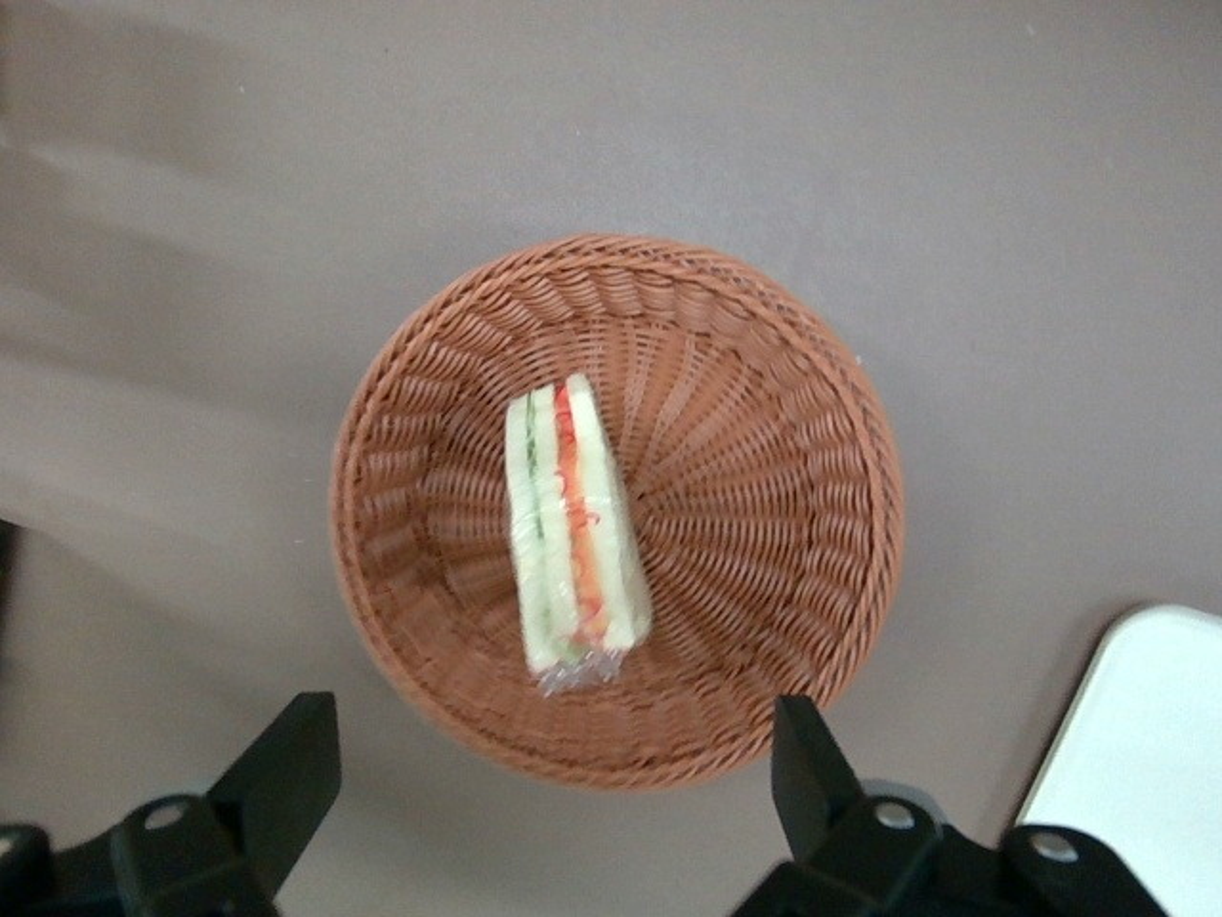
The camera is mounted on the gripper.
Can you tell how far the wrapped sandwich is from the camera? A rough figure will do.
Roughly 317 millimetres.

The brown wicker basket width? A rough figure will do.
Roughly 287 millimetres.

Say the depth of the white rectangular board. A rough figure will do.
Roughly 438 millimetres.

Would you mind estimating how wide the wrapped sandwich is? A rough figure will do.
Roughly 55 millimetres.

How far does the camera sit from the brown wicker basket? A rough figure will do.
Roughly 401 millimetres.

